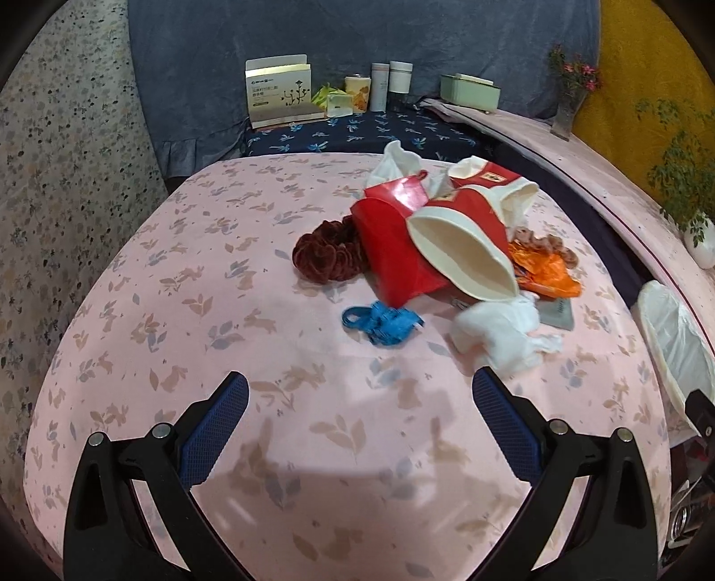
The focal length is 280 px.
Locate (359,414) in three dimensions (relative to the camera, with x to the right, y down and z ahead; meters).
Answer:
(0.001, 0.078, 0.161)

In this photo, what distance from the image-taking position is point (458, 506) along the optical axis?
11.8cm

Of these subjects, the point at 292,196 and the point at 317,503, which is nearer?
the point at 317,503

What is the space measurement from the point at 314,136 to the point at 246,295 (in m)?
0.534

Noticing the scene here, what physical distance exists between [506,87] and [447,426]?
128.3 cm

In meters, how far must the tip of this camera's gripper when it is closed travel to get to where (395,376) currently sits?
0.060

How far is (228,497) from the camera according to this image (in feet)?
0.379

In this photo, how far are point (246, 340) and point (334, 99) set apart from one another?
81.6 cm

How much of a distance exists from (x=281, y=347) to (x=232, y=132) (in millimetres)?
834

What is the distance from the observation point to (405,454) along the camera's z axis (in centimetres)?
14.3

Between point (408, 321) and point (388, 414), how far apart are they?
0.063 m

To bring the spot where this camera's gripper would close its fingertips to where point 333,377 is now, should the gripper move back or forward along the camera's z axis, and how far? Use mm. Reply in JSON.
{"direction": "forward", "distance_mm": 47}

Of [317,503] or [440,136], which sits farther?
[440,136]

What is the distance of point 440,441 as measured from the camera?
0.148 metres

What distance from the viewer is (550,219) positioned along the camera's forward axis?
33.3cm

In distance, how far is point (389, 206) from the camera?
0.193 meters

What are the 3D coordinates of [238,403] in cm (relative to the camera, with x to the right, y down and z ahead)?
(-4.8, 4.5, 9.7)

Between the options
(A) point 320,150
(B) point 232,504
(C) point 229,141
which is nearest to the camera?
(B) point 232,504

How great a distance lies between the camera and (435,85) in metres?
0.801

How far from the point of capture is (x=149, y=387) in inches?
6.19

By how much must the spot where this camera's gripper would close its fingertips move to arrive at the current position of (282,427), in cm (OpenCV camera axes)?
(-4.7, 5.0, 2.1)

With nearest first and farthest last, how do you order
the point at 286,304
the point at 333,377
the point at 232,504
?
the point at 232,504 < the point at 333,377 < the point at 286,304

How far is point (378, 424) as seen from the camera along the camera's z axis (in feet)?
0.514

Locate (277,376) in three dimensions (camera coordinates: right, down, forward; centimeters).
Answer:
(-5.5, 5.8, 17.5)

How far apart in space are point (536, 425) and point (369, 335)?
0.468ft

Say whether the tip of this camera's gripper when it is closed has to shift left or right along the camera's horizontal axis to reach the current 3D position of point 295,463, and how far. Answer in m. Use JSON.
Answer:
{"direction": "left", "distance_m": 0.037}

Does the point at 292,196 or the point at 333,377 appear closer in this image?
the point at 333,377
